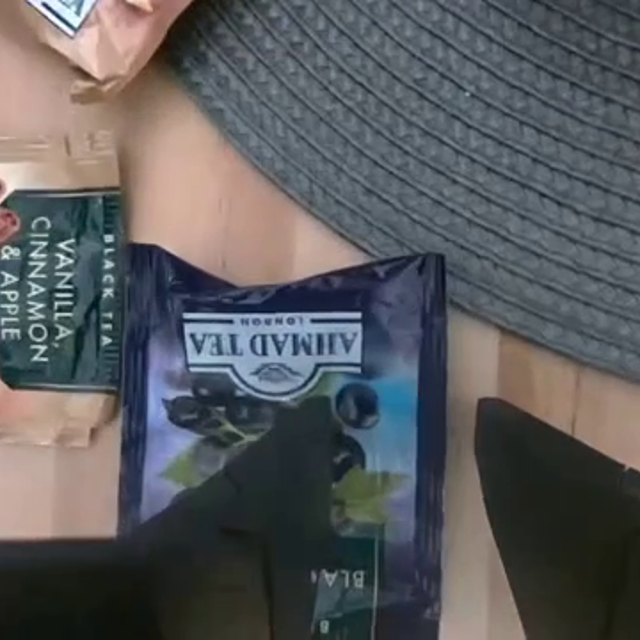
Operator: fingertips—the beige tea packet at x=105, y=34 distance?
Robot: 97 millimetres
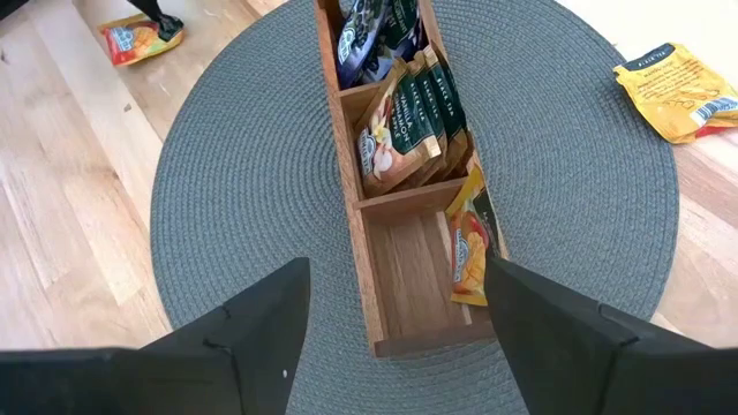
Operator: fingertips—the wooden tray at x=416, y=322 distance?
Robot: 129 millimetres
